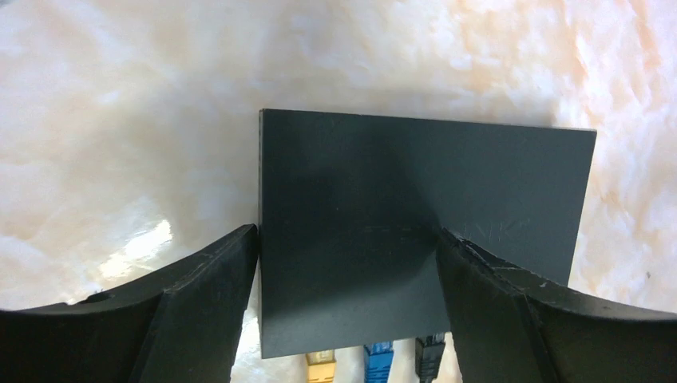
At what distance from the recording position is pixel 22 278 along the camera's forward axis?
131mm

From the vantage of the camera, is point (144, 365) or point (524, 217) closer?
point (144, 365)

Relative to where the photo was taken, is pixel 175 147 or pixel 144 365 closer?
pixel 144 365

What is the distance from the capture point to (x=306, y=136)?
0.127 meters

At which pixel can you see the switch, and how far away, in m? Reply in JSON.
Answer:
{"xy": [416, 183], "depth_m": 0.143}

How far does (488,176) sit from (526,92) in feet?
0.204

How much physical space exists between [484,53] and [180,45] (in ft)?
0.450

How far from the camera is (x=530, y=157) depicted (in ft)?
0.513

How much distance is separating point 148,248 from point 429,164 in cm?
12.1

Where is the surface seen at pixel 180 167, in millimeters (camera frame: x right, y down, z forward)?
(-66, -10, 140)

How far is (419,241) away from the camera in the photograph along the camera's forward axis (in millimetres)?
148

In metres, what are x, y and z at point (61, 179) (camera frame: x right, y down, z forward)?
(-0.107, -0.004, 0.129)

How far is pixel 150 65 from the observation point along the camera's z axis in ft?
0.426

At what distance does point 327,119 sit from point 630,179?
206mm

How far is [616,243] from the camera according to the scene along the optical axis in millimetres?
222

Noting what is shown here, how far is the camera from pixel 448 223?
150mm

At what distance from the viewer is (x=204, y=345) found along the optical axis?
0.306 ft
